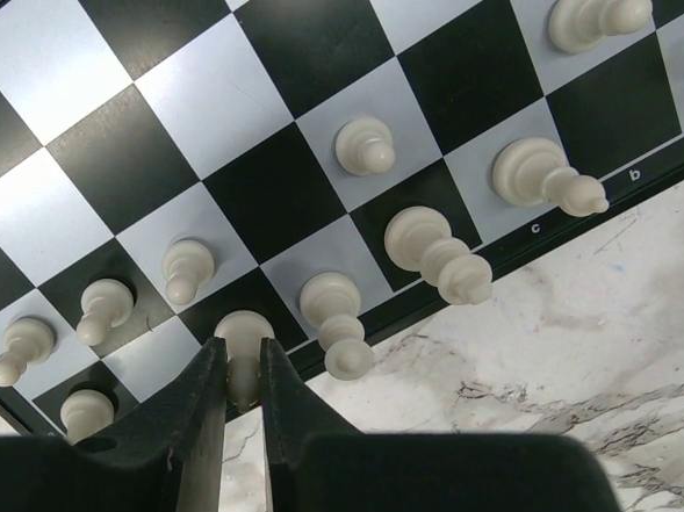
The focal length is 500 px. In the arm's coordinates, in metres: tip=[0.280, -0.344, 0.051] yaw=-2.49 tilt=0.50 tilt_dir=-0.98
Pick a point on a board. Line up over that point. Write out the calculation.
Board: pixel (62, 70)
Where the gripper would land: (243, 329)
Offset right in the picture ~ -0.047 m
Offset up in the picture ~ 0.076 m
Picture right, in the arm's axes = (cos(yaw), sin(yaw)) = (cos(-2.49), sin(-2.49)) = (-0.795, -0.606)
Picture up, in the arm's axes = (-sin(yaw), cos(yaw)) = (0.606, -0.795)
Move = offset right * picture right + offset up * picture up = -0.047 * (-0.795, -0.606) + 0.076 * (0.606, -0.795) = (0.083, -0.032) m
New position = tip + move = (0.280, -0.344) + (0.083, -0.032) = (0.363, -0.376) m
Distance to move = sqrt(0.083**2 + (-0.032)**2) = 0.089 m
Lined up already (within 0.02 m)? 0.089 >= 0.02, so no
